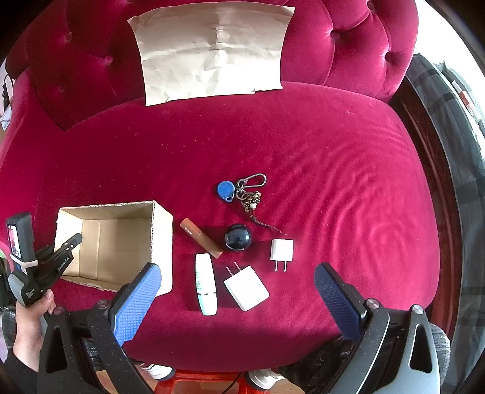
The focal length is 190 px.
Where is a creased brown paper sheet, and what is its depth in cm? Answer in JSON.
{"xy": [212, 51], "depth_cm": 29.4}
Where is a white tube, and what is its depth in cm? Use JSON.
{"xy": [205, 283], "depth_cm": 23.5}
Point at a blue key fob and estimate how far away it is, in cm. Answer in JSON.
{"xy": [225, 191], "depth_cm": 29.0}
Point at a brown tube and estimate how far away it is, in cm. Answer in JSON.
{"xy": [199, 238], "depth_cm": 26.5}
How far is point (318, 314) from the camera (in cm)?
23.7
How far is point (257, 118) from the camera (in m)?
0.34
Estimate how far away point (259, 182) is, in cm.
30.1
